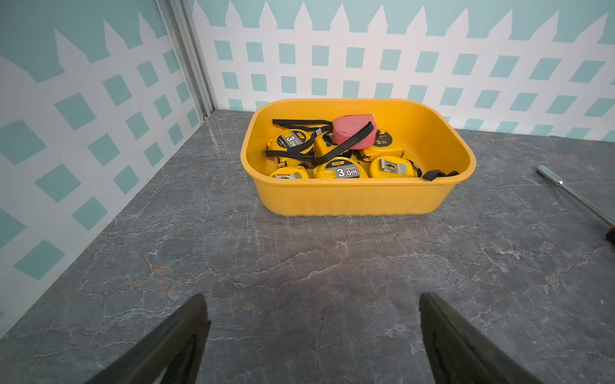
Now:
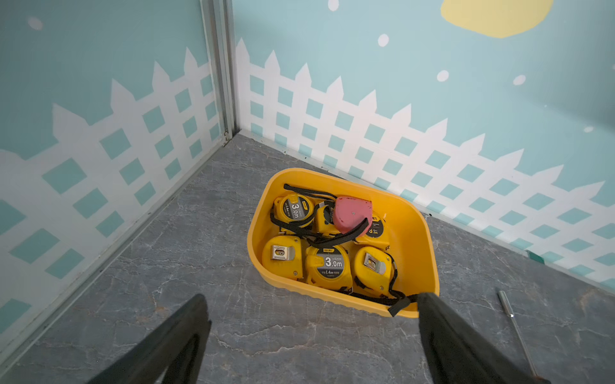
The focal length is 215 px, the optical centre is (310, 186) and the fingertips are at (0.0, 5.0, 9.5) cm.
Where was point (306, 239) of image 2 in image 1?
[310, 166]
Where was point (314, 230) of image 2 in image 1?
[317, 155]
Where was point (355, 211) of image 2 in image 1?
[356, 123]
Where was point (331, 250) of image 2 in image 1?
[341, 163]
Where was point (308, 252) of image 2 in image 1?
[316, 171]
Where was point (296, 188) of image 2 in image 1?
[286, 121]
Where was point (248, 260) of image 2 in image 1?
[251, 202]
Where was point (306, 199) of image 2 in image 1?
[300, 131]
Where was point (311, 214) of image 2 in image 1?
[309, 140]
